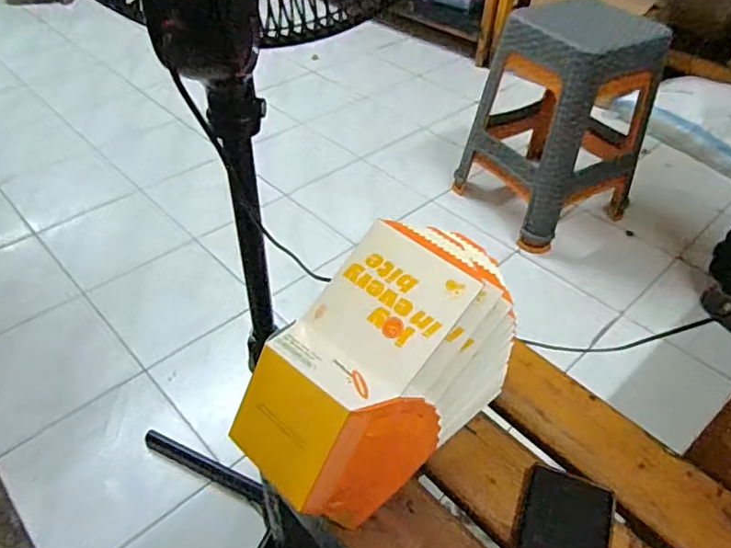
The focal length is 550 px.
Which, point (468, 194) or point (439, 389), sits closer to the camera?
point (439, 389)

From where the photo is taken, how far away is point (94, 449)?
1043 mm

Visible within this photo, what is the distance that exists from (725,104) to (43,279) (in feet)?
7.672

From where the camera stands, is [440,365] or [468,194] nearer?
[440,365]

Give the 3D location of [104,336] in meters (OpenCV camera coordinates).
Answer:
(-0.604, 0.144, 1.263)

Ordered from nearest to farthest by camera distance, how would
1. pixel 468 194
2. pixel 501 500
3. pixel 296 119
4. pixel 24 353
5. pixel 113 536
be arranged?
1. pixel 501 500
2. pixel 113 536
3. pixel 24 353
4. pixel 468 194
5. pixel 296 119

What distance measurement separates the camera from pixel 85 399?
114.0 centimetres

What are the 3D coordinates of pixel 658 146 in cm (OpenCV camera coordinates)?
(102.4, -44.4, 191.9)

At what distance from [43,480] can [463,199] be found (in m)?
1.326

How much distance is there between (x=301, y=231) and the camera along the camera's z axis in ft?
5.003

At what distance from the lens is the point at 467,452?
53.7 centimetres

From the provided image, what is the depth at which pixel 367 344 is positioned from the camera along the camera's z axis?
1.397 ft

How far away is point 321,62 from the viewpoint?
2.565 meters

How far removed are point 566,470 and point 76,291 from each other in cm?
125.6

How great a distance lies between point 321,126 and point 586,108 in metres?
1.118

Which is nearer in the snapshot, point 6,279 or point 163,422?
point 163,422

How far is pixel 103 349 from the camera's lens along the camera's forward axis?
123.5 centimetres

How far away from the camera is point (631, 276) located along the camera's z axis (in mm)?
1471

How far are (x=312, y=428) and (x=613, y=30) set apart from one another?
1349 mm

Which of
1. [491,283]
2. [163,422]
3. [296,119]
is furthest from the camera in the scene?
[296,119]

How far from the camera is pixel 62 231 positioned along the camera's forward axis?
1532 millimetres

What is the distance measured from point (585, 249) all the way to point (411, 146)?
0.764 meters

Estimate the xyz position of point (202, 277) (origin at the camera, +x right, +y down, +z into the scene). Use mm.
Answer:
(-429, 9, 1442)
